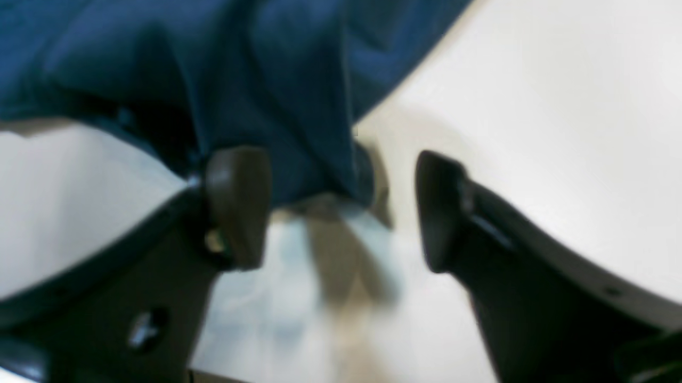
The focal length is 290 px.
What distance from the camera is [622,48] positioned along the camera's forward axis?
0.13 metres

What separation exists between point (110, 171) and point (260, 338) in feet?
0.37

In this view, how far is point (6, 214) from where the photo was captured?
150mm

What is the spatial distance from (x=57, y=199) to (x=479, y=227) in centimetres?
19.7

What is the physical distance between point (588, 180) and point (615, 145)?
0.064ft

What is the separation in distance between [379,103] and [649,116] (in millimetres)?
122

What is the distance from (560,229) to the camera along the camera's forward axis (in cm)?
13.2

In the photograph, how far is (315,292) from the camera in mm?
140

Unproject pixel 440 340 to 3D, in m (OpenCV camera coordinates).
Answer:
(0.046, 0.070, 0.136)

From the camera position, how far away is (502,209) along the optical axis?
75 mm

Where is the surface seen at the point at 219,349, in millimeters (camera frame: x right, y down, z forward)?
(-61, 79, 145)

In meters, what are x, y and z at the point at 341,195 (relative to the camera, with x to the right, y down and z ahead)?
(0.000, 0.002, 0.138)

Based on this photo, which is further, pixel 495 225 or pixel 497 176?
pixel 497 176

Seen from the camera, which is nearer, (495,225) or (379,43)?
(495,225)

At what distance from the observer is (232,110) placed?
0.13 m

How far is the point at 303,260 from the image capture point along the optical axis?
14.1cm

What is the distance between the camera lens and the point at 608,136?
13.1 centimetres

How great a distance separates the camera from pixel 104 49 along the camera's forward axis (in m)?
0.13

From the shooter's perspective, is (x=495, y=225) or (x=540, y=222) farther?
(x=540, y=222)

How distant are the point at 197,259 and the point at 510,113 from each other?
0.14m

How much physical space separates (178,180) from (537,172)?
16.4cm
